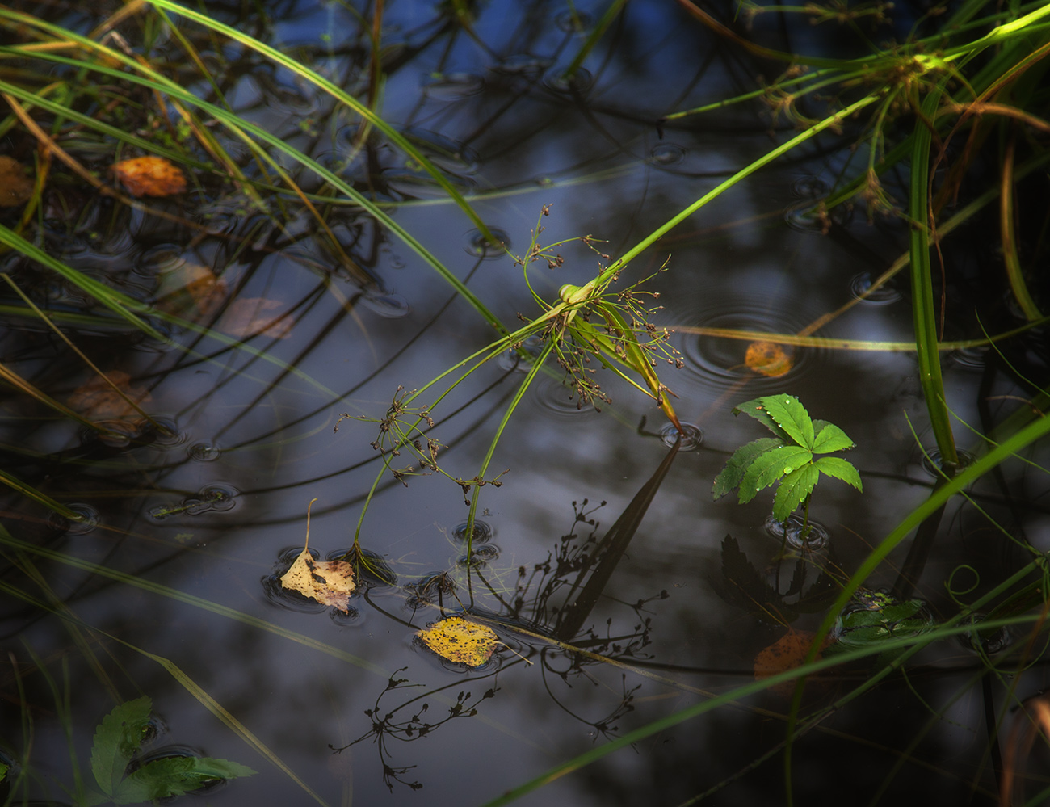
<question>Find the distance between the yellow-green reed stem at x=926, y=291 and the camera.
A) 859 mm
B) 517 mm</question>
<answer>B)</answer>
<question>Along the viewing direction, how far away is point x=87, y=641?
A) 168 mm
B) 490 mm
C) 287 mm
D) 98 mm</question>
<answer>B)</answer>
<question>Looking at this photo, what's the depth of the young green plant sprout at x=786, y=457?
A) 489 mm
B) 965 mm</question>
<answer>A)</answer>
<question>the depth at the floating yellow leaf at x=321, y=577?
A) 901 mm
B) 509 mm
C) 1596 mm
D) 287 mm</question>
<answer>B)</answer>
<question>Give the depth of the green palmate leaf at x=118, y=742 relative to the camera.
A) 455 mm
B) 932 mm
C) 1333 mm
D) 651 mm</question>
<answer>A)</answer>
